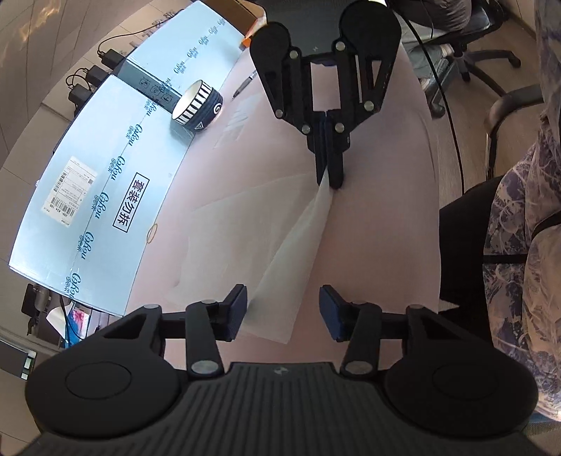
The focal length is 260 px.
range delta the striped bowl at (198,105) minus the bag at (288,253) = 30.7 cm
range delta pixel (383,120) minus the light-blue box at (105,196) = -23.3 cm
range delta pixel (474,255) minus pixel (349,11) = 13.6 cm
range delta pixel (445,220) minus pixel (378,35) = 20.5 cm
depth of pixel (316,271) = 18.8 cm
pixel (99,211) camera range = 44.3 cm
